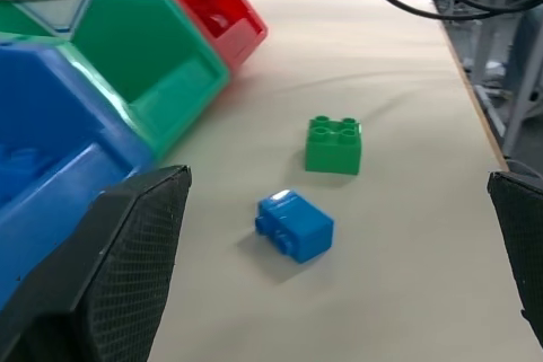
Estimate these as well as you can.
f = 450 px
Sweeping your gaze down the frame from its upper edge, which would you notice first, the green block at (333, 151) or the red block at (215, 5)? the red block
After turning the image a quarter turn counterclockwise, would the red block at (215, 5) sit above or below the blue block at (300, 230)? below
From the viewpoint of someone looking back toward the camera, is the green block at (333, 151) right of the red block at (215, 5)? no
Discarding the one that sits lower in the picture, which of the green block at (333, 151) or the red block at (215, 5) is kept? the red block
